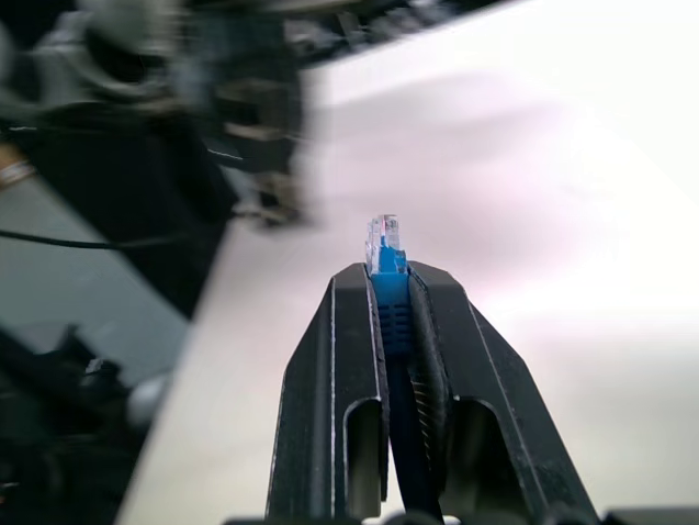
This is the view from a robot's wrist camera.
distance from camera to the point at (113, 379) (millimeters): 578
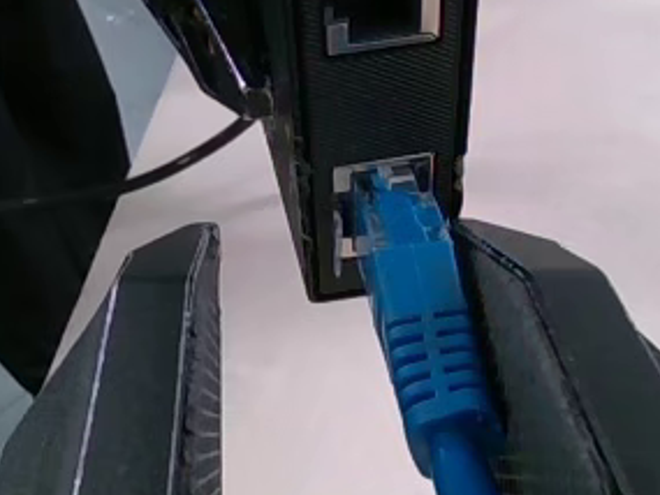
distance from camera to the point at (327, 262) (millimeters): 116
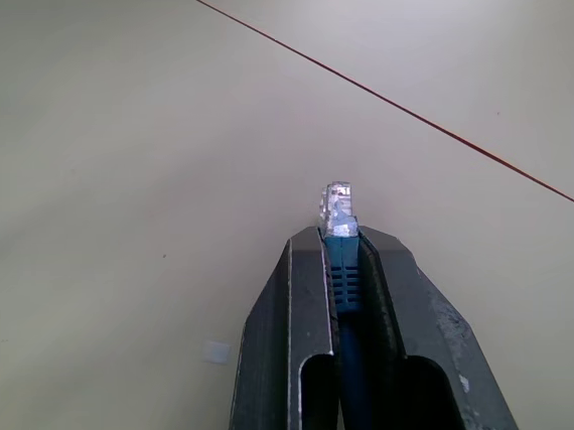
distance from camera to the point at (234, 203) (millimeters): 116
